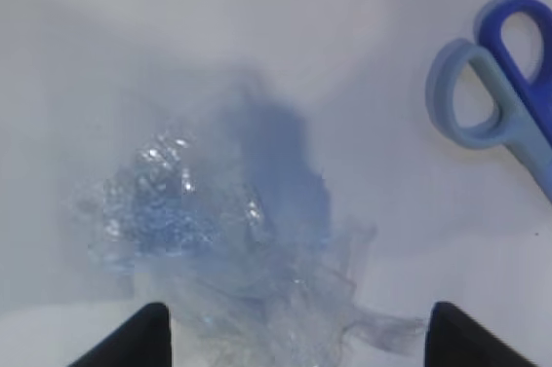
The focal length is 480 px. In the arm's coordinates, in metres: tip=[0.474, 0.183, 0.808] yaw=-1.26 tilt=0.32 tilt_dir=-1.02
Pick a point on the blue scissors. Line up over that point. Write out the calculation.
Blue scissors: at (528, 123)
Spot straight below the gripper: (263, 276)
Gap right in the image ≈ 0.091 m
Gap up in the image ≈ 0.047 m
Image right, in the arm's axes = (cos(yaw), sin(yaw)) = (cos(-1.26), sin(-1.26)) = (0.306, -0.952)
Image up, in the arm's axes = (-sin(yaw), cos(yaw)) = (0.952, 0.306)
Move = gap right × image right + gap up × image up = 0.091 × (0.306, -0.952) + 0.047 × (0.952, 0.306) = (0.073, -0.072) m
New position = tip + move = (0.474, 0.183) + (0.073, -0.072) = (0.547, 0.111) m
Distance to move = √(0.073² + (-0.072)²) = 0.103 m
Already lined up (within 0.02 m)? 0.103 ≥ 0.02, so no
